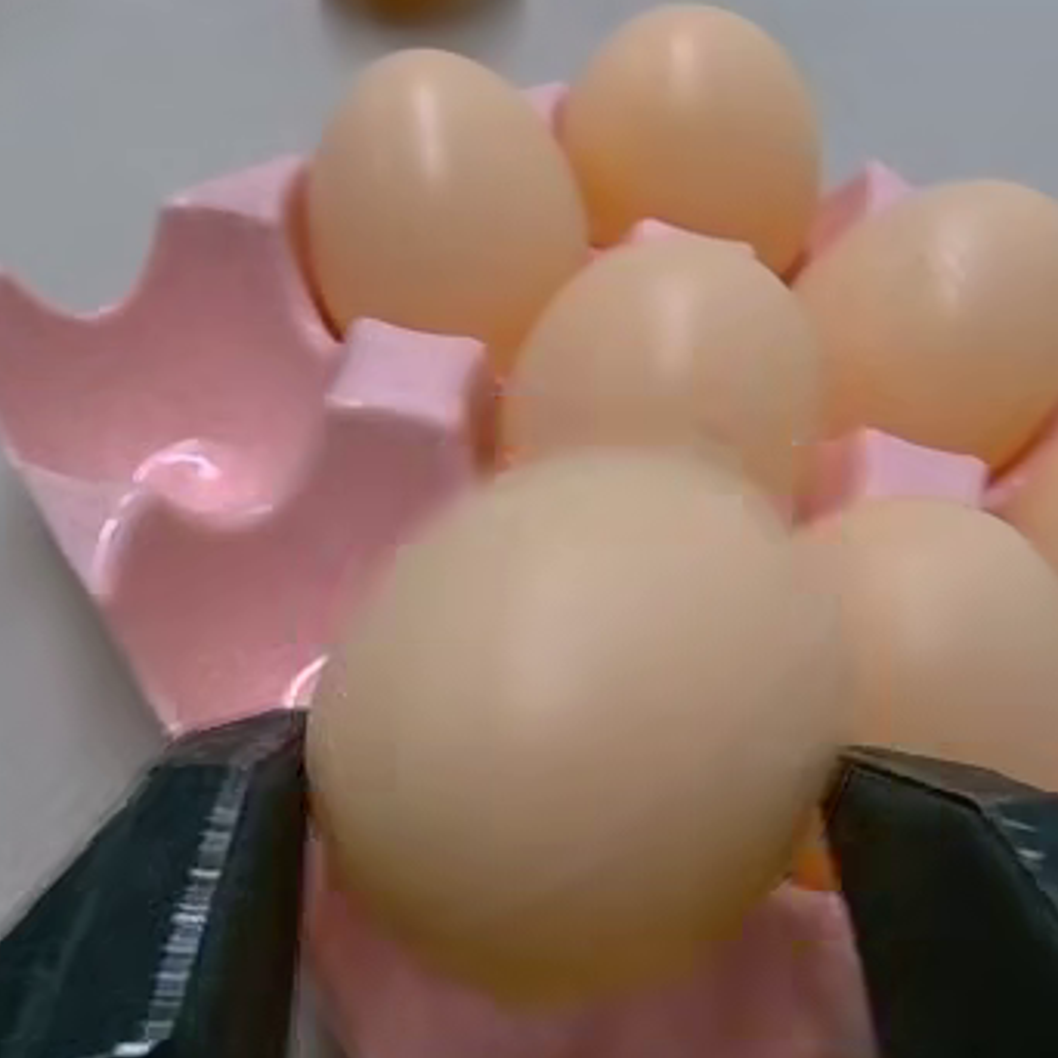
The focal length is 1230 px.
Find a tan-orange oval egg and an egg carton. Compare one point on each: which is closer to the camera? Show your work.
Tan-orange oval egg: at (573, 722), depth ≈ 8.4 cm
Egg carton: at (224, 462), depth ≈ 17.4 cm
Depths: 8.4 < 17.4
Answer: tan-orange oval egg
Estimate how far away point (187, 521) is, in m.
0.142
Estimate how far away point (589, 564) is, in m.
0.089
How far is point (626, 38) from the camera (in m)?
0.180
